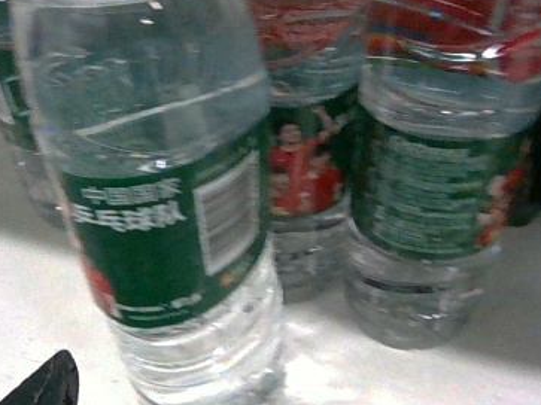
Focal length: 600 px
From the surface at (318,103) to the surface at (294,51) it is 2 centimetres.
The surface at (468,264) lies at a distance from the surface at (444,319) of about 3 centimetres.
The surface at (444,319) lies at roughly 26 centimetres from the camera.
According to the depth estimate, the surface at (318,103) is 22 centimetres from the camera.
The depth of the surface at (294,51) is 20 centimetres.
